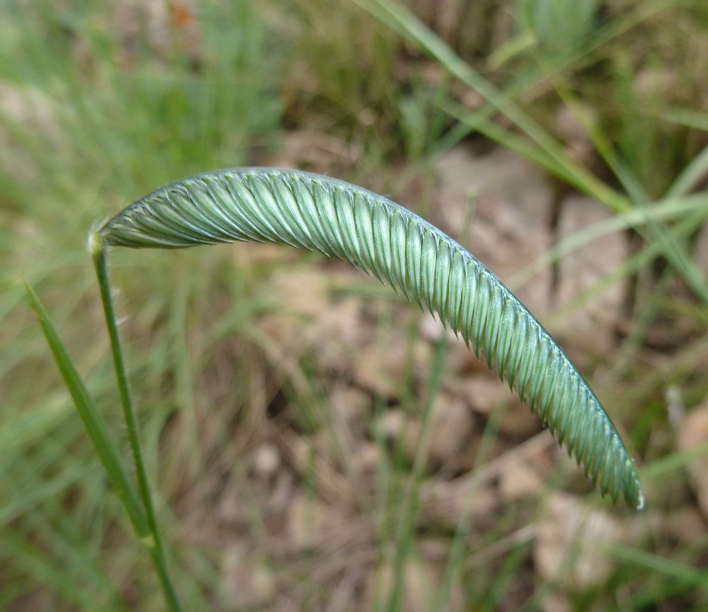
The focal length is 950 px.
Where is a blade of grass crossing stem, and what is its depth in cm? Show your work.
Location: (93, 421)
Endpoints: (27, 286), (148, 536)
Apparent size = √((148 - 27)² + (536 - 286)²) = 278 px
Actual size ≈ 3.6 cm
Distance from the camera = focal length × actual size / apparent size = 950 × 3.6 / 278 = 12.3 cm
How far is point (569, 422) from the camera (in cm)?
10.6
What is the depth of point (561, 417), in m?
0.11
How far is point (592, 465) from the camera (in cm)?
10.8
